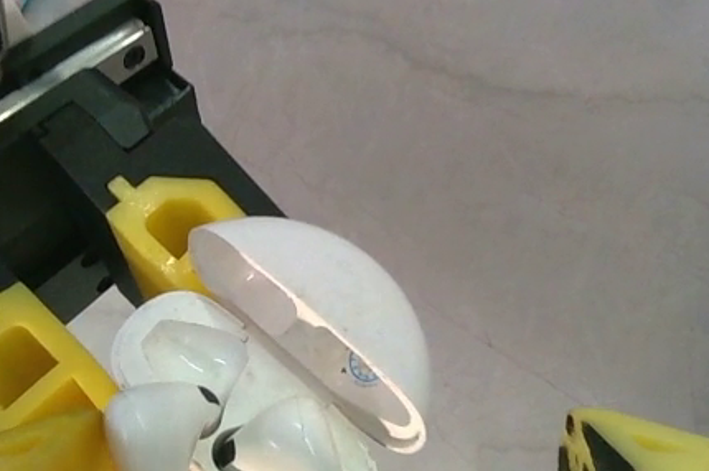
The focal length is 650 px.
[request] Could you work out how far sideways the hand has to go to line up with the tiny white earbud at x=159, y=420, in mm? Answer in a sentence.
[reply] The sideways correction needed to align the end effector with the tiny white earbud at x=159, y=420 is 24 mm left.
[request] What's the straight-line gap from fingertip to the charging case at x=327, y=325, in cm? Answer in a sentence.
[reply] From the fingertips, the distance to the charging case at x=327, y=325 comes to 1.7 cm.
